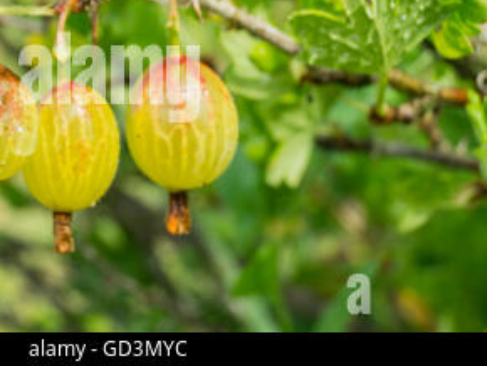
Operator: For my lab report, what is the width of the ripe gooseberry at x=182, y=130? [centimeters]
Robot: 1.5 cm.
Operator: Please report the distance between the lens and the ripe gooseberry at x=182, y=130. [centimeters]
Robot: 17.0 cm.
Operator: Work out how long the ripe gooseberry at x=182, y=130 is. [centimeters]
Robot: 2.5 cm.
